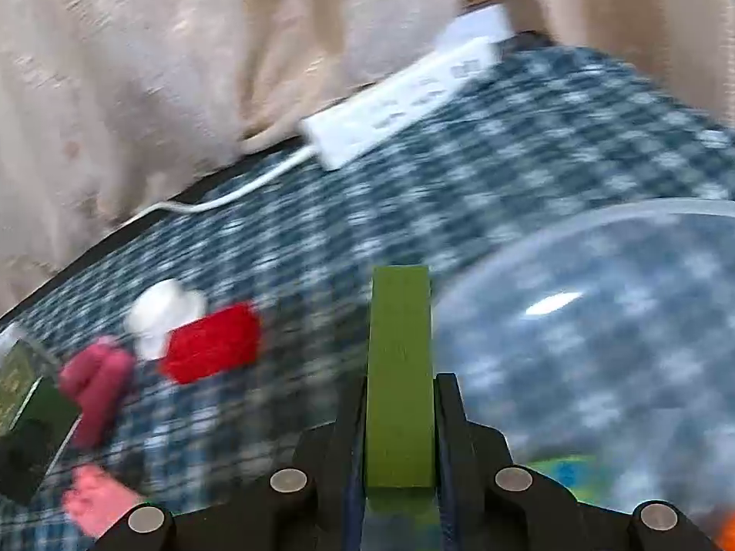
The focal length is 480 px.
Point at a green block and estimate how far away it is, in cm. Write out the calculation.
Position in the image: (401, 427)
Edge pixels: (367, 378), (432, 378)
Size in the image = 432 - 367 = 65 px
Actual size ≈ 1.4 cm
Depth = focal length * actual size / size in the image = 480 * 1.4 / 65 = 10.3 cm
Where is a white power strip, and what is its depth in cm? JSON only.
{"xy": [370, 117], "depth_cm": 38.1}
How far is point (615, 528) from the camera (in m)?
0.066
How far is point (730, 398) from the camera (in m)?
0.144
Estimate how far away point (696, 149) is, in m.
0.244
